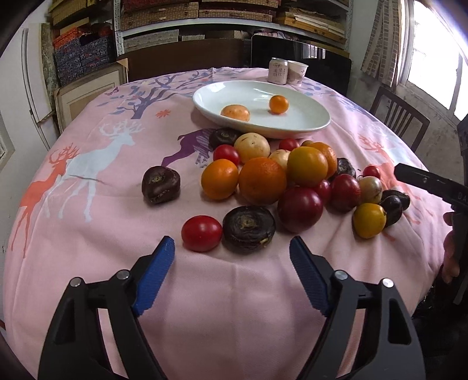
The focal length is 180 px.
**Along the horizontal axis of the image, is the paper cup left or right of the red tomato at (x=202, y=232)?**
right

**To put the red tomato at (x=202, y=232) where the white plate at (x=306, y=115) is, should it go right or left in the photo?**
right

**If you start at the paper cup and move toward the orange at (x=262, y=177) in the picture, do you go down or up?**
down

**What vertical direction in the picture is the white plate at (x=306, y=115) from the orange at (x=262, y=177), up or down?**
up

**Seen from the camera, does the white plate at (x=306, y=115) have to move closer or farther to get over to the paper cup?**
farther

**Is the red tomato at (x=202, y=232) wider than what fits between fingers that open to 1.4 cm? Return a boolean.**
true

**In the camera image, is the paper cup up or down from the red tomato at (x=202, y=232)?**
up

